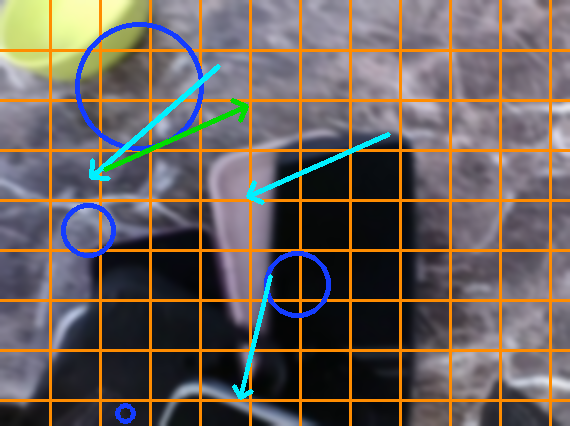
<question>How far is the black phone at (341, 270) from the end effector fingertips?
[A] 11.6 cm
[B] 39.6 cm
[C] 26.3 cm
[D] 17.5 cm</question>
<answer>A</answer>
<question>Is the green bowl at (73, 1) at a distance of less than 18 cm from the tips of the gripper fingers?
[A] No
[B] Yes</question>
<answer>A</answer>
